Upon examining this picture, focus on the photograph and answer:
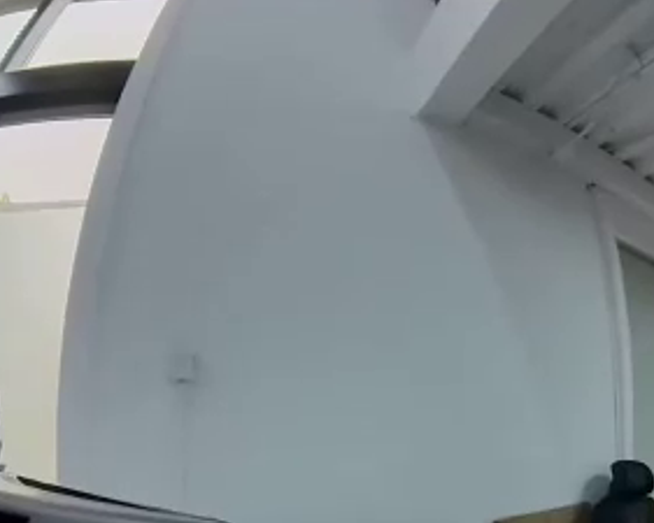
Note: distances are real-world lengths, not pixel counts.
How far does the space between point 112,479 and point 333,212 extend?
1082 mm

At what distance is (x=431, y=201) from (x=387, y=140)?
304 mm

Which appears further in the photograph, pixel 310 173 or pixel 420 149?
pixel 420 149

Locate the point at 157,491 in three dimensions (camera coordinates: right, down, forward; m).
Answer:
(-0.485, 0.591, 0.764)

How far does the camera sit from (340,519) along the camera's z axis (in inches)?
32.72

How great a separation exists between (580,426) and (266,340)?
53.96 inches

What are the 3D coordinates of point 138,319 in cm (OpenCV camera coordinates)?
(-54.8, 14.0, 95.9)

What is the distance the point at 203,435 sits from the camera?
86.1cm

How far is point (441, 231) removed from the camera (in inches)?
53.22

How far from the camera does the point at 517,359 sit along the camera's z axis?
4.015 ft

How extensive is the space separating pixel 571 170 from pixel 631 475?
1541 millimetres

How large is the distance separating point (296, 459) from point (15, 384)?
1059 mm

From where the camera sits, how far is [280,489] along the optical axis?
2.745 ft

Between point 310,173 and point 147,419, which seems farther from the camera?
point 310,173

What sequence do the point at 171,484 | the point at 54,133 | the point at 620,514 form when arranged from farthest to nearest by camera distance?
the point at 54,133, the point at 620,514, the point at 171,484

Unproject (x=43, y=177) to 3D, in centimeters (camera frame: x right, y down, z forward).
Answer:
(-120.8, -44.9, 138.0)

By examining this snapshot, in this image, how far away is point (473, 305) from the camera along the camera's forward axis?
1.258 metres

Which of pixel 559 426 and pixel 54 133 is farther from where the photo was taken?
pixel 54 133

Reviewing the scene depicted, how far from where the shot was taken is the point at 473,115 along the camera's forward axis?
1.559 m

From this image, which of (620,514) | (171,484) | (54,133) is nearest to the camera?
(171,484)

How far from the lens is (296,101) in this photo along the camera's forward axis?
1.433 m

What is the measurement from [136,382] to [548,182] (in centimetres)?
199.3

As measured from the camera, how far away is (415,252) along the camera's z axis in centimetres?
127.8
